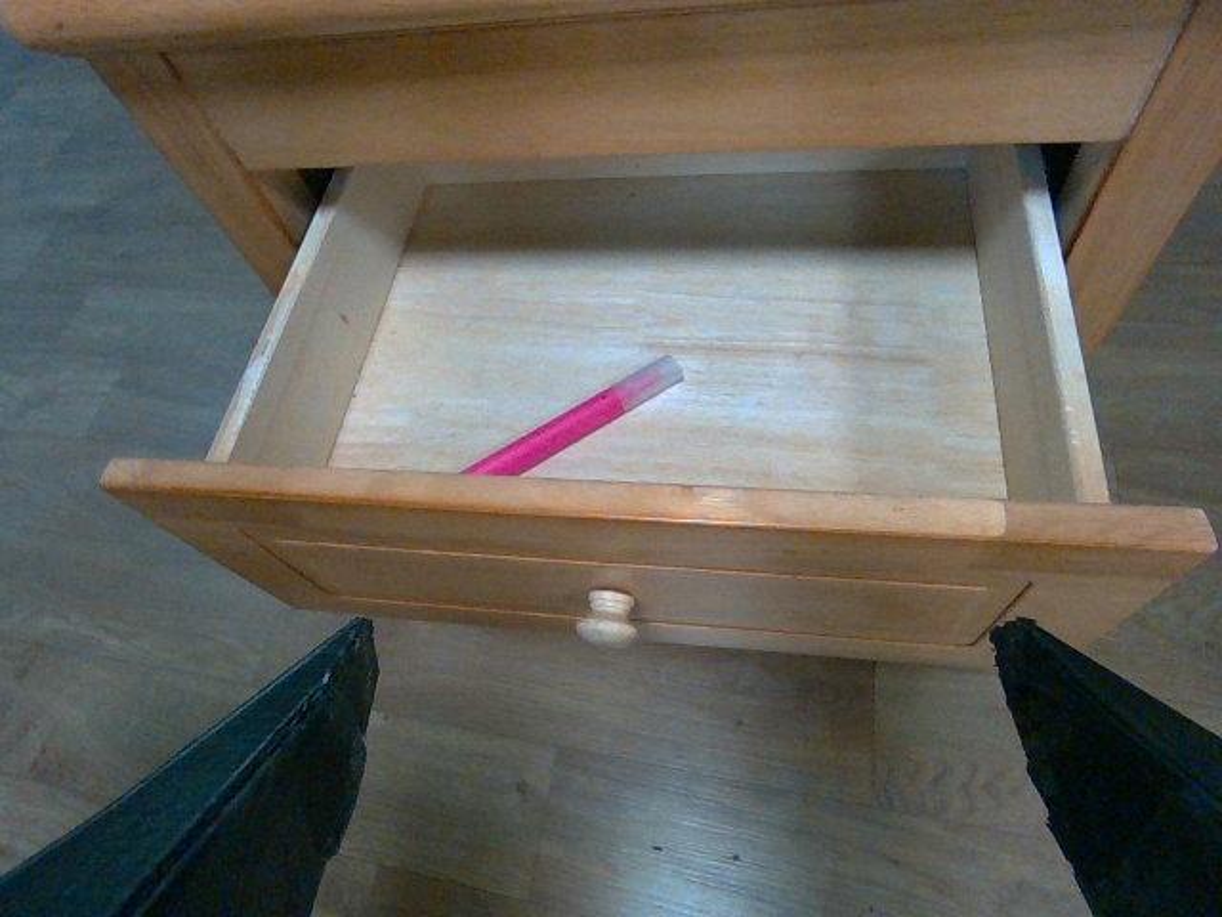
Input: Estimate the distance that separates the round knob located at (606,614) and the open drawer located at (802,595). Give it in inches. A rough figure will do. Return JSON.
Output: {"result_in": 3}
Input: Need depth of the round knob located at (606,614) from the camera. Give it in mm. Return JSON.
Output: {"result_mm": 296}
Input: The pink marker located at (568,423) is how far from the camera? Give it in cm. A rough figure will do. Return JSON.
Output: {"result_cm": 38}
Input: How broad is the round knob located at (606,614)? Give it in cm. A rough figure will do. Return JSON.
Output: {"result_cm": 2}
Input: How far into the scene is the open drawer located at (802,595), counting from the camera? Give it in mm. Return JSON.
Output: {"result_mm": 277}
